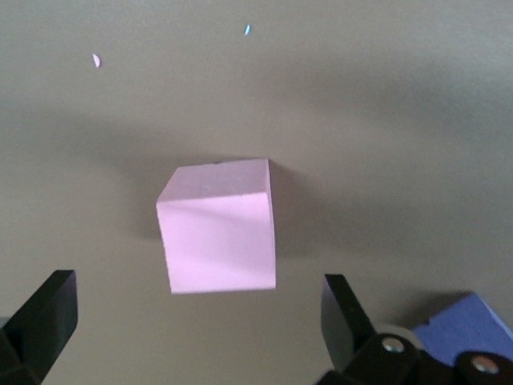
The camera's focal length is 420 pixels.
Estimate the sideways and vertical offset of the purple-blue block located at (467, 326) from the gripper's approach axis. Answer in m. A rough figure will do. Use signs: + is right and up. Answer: [0.17, -0.08]
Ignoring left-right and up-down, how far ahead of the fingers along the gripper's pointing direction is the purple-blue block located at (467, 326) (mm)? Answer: 111
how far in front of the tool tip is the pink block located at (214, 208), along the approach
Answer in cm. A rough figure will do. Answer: 7
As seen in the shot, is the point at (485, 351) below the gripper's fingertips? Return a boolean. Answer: True
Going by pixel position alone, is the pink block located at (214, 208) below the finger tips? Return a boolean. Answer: False
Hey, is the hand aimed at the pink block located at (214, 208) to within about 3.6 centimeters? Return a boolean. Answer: True
